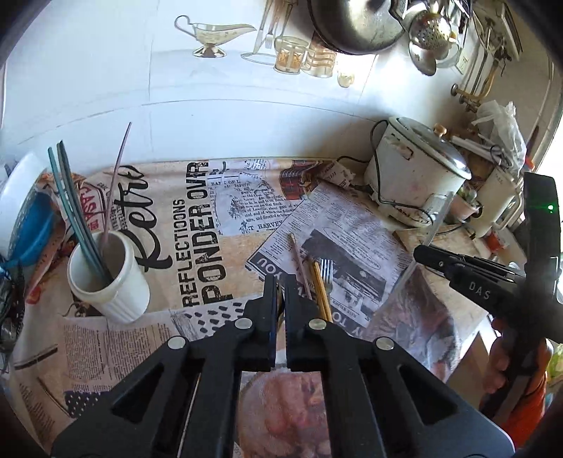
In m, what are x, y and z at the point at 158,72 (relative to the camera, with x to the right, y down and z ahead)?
(-0.198, -0.248, 0.241)

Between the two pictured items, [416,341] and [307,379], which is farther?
[416,341]

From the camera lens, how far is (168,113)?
1.000 ft

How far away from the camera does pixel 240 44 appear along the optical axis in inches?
10.16

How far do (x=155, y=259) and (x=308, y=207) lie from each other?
0.310 metres

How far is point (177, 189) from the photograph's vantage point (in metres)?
0.393

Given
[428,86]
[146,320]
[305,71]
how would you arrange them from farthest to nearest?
[428,86] > [305,71] > [146,320]

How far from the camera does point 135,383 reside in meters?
0.042

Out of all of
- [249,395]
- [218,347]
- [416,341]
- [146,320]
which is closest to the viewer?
[218,347]

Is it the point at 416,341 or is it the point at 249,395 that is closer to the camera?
the point at 249,395

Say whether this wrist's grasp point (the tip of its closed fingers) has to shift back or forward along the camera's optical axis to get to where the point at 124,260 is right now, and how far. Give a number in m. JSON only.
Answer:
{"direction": "forward", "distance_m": 0.063}

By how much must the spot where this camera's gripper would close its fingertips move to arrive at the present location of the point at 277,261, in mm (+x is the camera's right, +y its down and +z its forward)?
(-7, 21, 208)

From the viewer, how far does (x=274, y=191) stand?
0.456 m

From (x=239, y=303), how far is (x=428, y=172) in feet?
1.428

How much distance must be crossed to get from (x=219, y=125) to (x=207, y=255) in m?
0.240

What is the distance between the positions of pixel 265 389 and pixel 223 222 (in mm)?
271

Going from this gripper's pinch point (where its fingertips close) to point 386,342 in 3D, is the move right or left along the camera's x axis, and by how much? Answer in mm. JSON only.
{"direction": "right", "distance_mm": 38}

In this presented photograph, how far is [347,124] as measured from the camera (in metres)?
0.471

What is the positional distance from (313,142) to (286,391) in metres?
0.488

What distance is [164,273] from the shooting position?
0.275 meters

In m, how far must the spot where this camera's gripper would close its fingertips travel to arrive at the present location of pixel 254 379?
0.173

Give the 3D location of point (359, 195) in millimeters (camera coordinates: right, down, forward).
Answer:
(200, -81, 531)

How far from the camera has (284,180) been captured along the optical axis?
19.38 inches

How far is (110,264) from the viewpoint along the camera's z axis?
7.70 inches

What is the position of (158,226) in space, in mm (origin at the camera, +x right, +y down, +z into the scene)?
(-208, 0, 325)

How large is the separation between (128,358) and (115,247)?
0.140 m

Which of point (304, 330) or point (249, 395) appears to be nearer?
point (304, 330)
